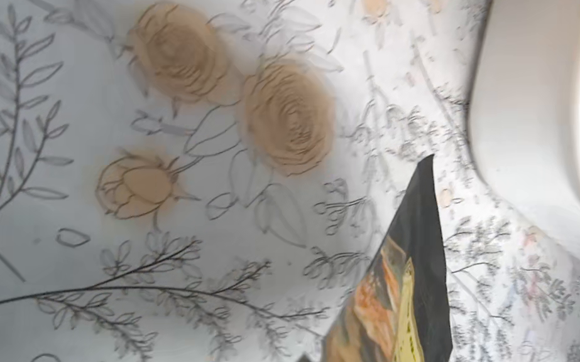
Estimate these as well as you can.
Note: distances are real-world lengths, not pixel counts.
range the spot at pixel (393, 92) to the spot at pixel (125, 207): 12 cm
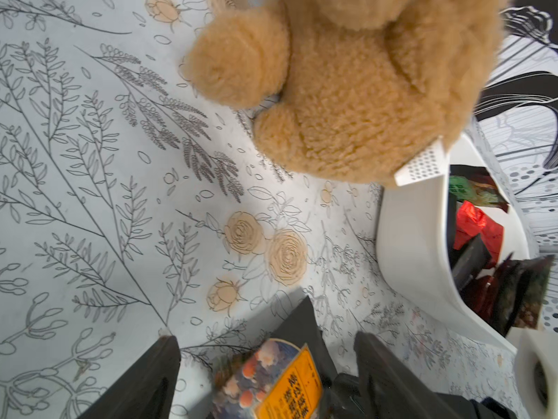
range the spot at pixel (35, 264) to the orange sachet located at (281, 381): 14 cm
